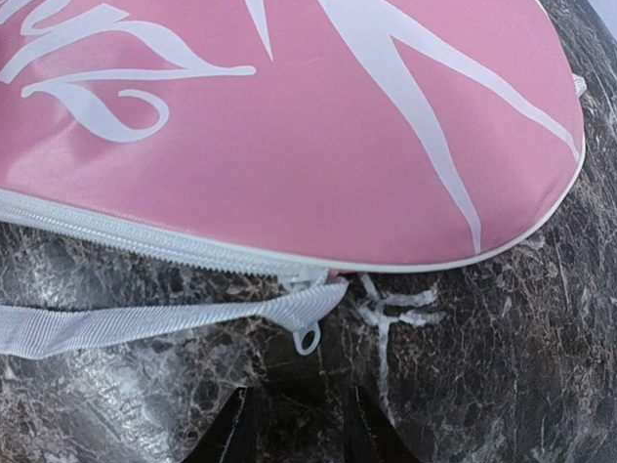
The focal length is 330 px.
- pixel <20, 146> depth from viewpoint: 7.6 cm
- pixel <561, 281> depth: 13.2 cm
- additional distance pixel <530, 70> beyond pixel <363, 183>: 3.1 cm
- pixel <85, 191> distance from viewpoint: 8.0 cm
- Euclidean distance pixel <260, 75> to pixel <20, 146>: 8.2 cm
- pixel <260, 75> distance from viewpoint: 10.0 cm
